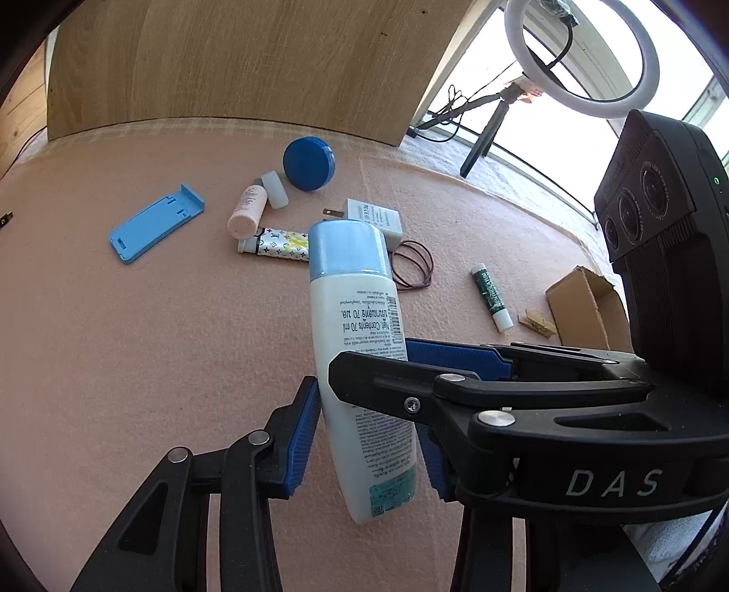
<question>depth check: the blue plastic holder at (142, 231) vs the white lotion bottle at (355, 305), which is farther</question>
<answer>The blue plastic holder</answer>
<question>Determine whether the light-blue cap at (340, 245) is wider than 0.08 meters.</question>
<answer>No</answer>
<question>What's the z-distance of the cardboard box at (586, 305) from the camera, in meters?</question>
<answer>0.253 meters</answer>
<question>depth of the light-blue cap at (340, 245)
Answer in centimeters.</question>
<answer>12.6 centimeters</answer>
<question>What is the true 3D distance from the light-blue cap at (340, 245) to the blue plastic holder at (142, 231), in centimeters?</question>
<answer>15.6 centimeters</answer>
